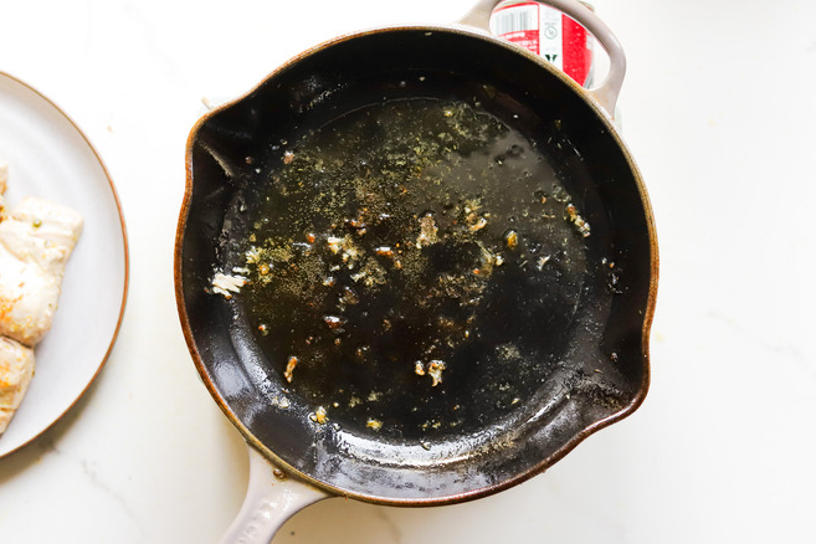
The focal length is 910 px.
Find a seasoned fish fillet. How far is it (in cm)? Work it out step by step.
Location: (25, 270)
Endpoints: (1, 333), (51, 203)
Apparent size = sqrt((51 - 1)**2 + (333 - 203)**2) = 139 px
Real size ~ 8.2 cm
Depth = focal length * real size / apparent size = 910 * 8.2 / 139 = 53.7 cm
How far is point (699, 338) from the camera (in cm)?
55.5
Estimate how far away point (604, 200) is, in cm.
52.0
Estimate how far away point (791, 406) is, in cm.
55.7
